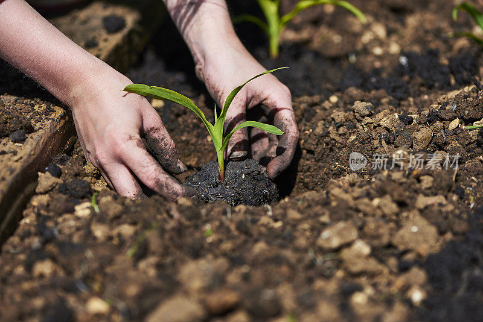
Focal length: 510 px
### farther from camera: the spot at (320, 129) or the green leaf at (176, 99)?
The spot at (320, 129).

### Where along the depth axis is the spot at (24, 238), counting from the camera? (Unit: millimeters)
426 mm.

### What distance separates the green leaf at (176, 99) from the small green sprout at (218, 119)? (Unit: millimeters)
46 mm.

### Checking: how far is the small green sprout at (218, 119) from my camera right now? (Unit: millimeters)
502 mm.

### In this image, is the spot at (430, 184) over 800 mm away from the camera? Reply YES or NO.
NO.

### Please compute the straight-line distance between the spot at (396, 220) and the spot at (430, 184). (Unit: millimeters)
56 mm.

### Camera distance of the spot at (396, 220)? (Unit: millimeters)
427 mm.

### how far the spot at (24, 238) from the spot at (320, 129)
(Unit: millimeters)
328 mm.

